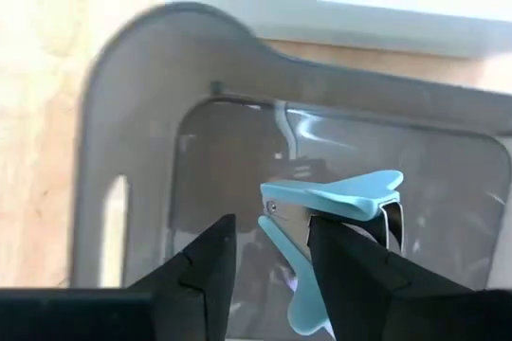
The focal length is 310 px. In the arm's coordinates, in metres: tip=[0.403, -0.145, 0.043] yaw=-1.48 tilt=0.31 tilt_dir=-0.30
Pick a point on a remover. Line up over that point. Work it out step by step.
Remover: at (331, 205)
Where the gripper would land: (267, 220)
Error right in the image: about 0.016 m
Error up in the image: about 0.010 m
Image right, in the arm's axes = (cos(yaw), sin(yaw)) = (cos(-1.48), sin(-1.48)) = (0.091, -0.996)
Image up, in the arm's axes = (-sin(yaw), cos(yaw)) = (0.996, 0.091)
Move = error right * image right + error up * image up = 0.016 * (0.091, -0.996) + 0.010 * (0.996, 0.091) = (0.011, -0.015) m
Goal = tip + move = (0.403, -0.145) + (0.011, -0.015) = (0.414, -0.160) m
Distance to move = sqrt(0.011^2 + (-0.015)^2) = 0.019 m
Lined up to begin with (within 0.02 m)? 0.019 < 0.02, so yes
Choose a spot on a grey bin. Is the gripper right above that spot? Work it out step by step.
Grey bin: at (127, 123)
Where the gripper would land: (267, 220)
Error right in the image: about -0.060 m
Error up in the image: about 0.040 m
Image right, in the arm's axes = (cos(yaw), sin(yaw)) = (cos(-1.48), sin(-1.48)) = (0.091, -0.996)
Image up, in the arm's axes = (-sin(yaw), cos(yaw)) = (0.996, 0.091)
Move = error right * image right + error up * image up = -0.060 * (0.091, -0.996) + 0.040 * (0.996, 0.091) = (0.034, 0.063) m
Goal = tip + move = (0.403, -0.145) + (0.034, 0.063) = (0.437, -0.082) m
Distance to move = sqrt(0.034^2 + 0.063^2) = 0.072 m
Lined up (within 0.02 m)? 0.072 >= 0.02, so no
